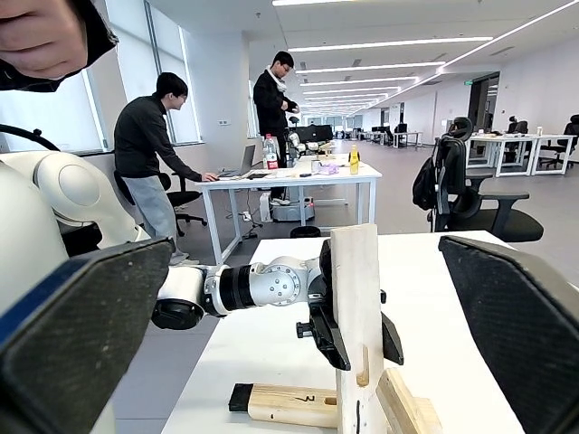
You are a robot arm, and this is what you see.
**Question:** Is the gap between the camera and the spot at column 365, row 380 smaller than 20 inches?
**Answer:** yes

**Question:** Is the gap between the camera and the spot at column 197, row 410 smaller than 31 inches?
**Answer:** yes

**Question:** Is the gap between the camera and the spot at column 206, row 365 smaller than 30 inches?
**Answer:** yes

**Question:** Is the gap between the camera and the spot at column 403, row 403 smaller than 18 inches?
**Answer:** yes

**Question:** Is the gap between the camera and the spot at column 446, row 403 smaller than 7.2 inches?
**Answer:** no

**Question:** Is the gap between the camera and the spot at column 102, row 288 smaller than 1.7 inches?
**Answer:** no

